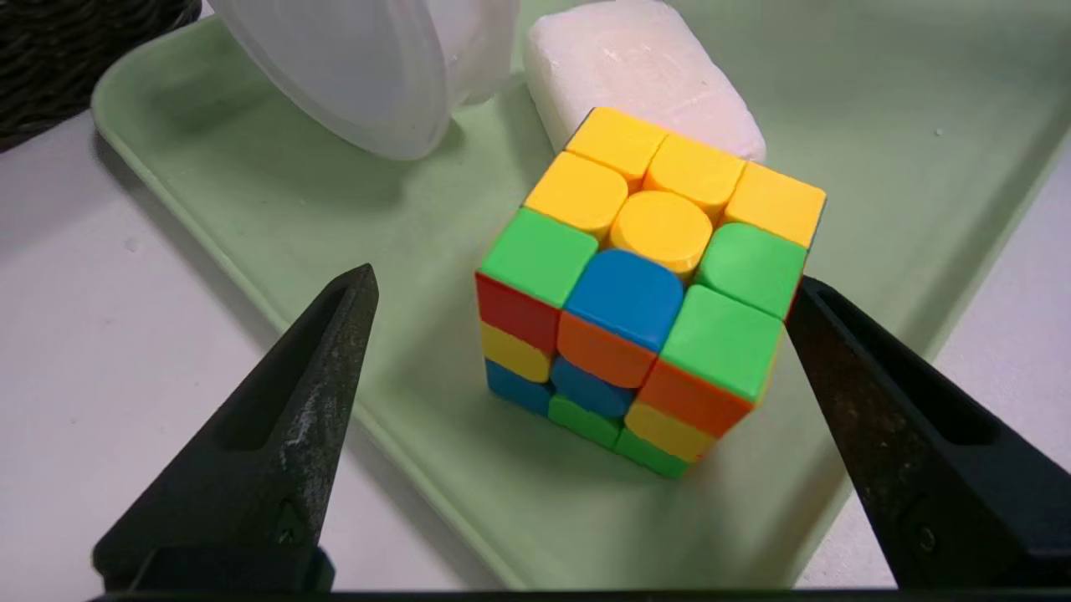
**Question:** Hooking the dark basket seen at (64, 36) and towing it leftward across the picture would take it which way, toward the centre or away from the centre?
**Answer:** away from the centre

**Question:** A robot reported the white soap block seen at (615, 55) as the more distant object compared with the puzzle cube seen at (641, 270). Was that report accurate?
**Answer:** yes

